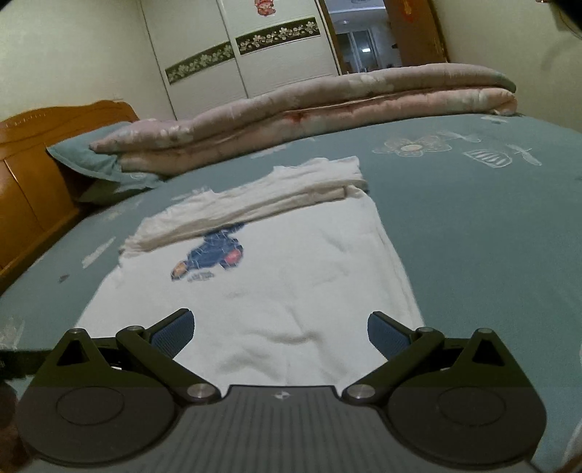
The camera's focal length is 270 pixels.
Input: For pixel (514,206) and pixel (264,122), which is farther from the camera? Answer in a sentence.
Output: Pixel (264,122) is the more distant one.
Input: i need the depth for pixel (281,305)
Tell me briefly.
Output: Approximately 22.8 centimeters.
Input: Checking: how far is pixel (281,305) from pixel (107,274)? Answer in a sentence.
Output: My estimate is 35.1 centimeters.
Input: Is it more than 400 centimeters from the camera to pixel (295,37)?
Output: No.
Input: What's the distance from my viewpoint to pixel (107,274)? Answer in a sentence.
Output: The camera is 40.2 centimeters from pixel (107,274).
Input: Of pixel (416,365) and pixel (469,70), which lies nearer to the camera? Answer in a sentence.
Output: Pixel (416,365) is closer to the camera.
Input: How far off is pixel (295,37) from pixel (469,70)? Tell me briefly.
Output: Roughly 177.2 centimeters.
